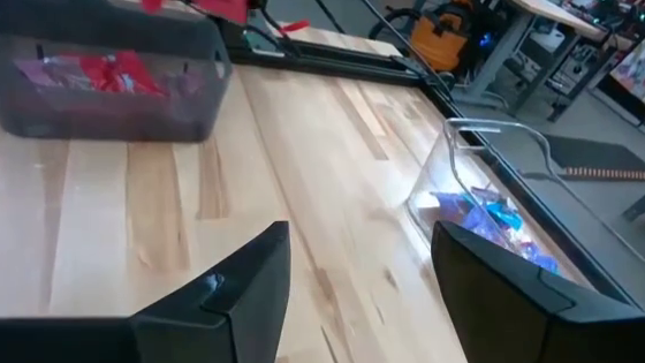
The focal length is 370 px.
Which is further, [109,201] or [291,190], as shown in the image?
[291,190]

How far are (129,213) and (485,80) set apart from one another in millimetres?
3242

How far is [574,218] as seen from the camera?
7.929 feet

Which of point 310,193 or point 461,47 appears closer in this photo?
point 310,193

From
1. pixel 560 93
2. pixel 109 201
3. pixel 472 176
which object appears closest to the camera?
pixel 109 201

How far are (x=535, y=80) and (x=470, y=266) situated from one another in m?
3.76

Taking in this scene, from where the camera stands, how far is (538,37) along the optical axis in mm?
3224

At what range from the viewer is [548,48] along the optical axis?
10.318 feet

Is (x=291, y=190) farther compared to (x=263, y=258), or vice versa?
(x=291, y=190)

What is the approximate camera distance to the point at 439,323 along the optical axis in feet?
1.08

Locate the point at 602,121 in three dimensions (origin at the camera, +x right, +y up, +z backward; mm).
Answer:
(3304, 705, -4220)

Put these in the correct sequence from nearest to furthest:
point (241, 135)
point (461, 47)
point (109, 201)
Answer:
1. point (109, 201)
2. point (241, 135)
3. point (461, 47)

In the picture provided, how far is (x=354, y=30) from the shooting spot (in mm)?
3244

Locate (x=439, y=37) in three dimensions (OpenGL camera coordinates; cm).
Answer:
(95.6, 117.5, -299.3)

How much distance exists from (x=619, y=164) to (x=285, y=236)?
171.11 inches

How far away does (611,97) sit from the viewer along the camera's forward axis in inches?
190.62

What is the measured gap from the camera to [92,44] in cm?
40.8

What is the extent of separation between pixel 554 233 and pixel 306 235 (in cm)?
34.5

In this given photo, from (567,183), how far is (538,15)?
1244mm

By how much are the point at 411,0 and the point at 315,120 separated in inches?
185.49

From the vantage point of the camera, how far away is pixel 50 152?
1.074ft

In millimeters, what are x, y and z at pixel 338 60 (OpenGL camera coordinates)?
(27, 207, -639)

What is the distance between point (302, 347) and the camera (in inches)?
10.86
